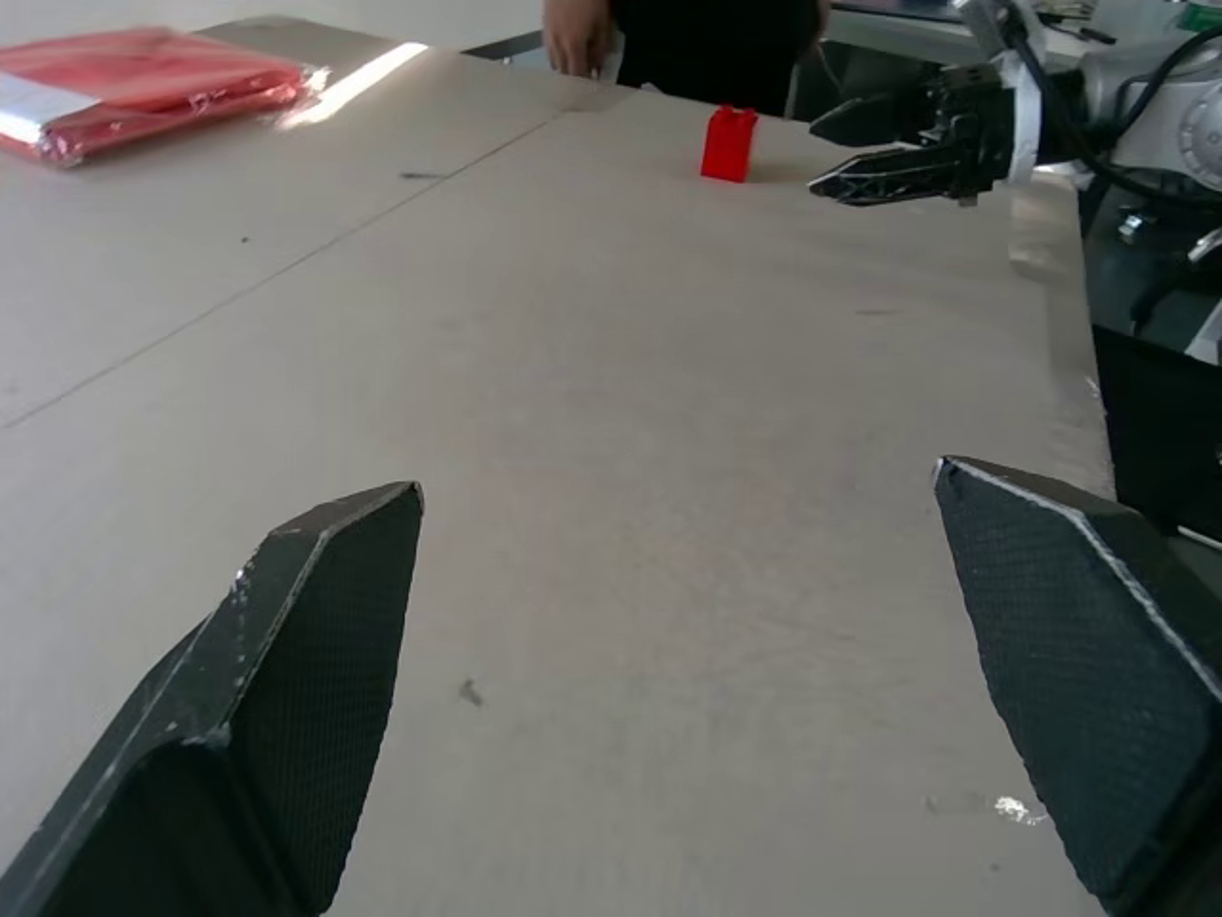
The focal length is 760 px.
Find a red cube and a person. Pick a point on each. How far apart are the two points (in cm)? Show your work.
Red cube: pixel (728, 144), depth ≈ 51.1 cm
Person: pixel (688, 39), depth ≈ 86.4 cm
Difference in the image plane ≈ 27.4 cm
Depth difference = 86.4 − 51.1 = 35.3 cm
Straight-line distance = √(difference in the image plane² + depth difference²) = √(27.4² + 35.3²) = 44.7 cm
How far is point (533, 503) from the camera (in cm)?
26.9
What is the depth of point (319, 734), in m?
0.070
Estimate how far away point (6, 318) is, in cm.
34.4
